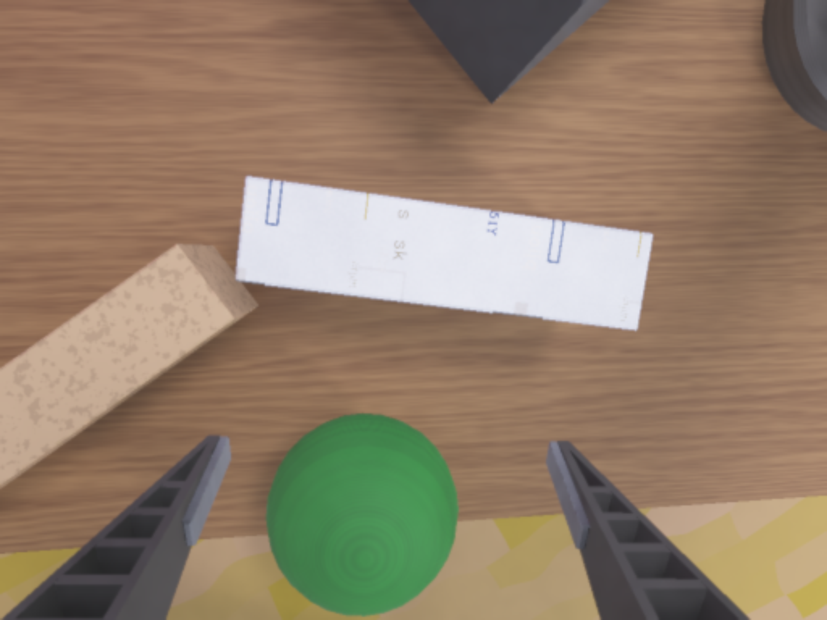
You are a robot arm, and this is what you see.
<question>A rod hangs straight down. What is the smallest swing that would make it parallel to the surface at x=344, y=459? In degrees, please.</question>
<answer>38</answer>
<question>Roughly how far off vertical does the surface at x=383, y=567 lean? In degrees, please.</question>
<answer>80</answer>
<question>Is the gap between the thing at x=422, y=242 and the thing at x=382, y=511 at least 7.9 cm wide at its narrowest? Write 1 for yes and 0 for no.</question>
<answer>0</answer>
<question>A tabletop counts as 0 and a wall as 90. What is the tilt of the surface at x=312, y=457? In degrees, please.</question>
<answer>64</answer>
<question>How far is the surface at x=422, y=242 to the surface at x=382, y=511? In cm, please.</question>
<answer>8.1</answer>
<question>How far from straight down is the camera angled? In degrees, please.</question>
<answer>8</answer>
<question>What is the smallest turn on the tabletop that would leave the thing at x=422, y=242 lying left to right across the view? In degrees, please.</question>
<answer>7</answer>
